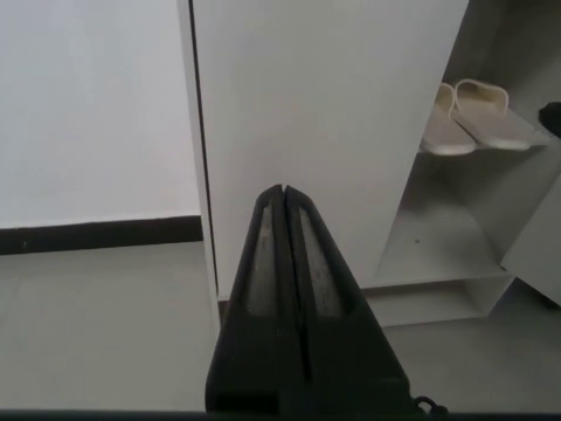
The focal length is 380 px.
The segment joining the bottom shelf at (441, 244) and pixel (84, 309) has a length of 621 millimetres.
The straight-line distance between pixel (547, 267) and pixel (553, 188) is 118 millimetres.
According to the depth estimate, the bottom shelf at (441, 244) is 649 millimetres from the camera.
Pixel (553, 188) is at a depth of 518 millimetres.
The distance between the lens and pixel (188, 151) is 651 millimetres.
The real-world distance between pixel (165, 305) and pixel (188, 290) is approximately 49 millimetres.
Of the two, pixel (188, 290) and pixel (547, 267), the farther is pixel (188, 290).
